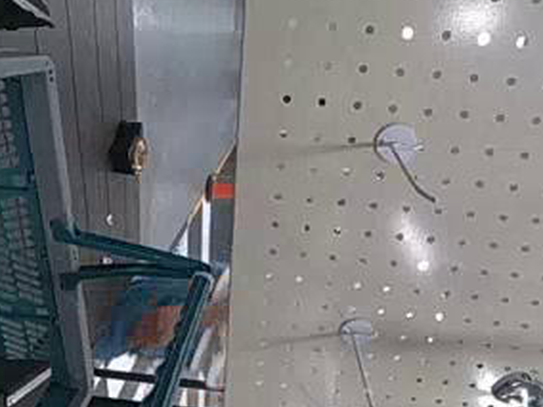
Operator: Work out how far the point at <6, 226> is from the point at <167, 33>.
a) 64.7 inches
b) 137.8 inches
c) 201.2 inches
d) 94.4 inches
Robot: a) 64.7 inches
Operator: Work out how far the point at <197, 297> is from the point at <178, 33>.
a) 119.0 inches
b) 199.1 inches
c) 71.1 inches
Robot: c) 71.1 inches
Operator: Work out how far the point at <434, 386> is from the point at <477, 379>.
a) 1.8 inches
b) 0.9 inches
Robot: a) 1.8 inches
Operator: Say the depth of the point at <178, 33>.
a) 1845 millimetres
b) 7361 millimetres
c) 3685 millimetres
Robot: a) 1845 millimetres
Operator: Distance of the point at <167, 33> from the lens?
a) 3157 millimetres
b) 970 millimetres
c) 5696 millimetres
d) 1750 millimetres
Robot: d) 1750 millimetres
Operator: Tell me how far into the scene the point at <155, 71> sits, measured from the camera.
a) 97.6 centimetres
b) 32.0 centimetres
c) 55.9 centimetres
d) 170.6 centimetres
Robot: d) 170.6 centimetres
